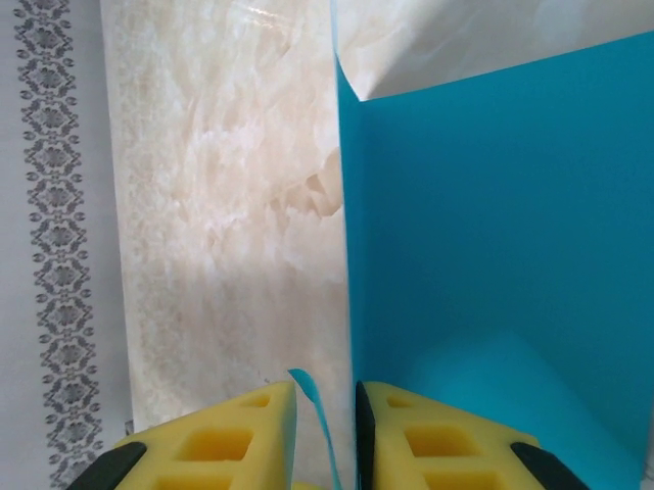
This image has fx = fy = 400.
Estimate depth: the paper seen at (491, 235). 11.4 cm.
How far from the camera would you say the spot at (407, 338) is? 14.3 cm.
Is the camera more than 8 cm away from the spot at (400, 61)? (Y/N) Y.
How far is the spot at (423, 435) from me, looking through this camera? 7.1 cm.
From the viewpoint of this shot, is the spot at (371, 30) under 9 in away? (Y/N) Y.
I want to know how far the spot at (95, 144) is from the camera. 62.8 cm.
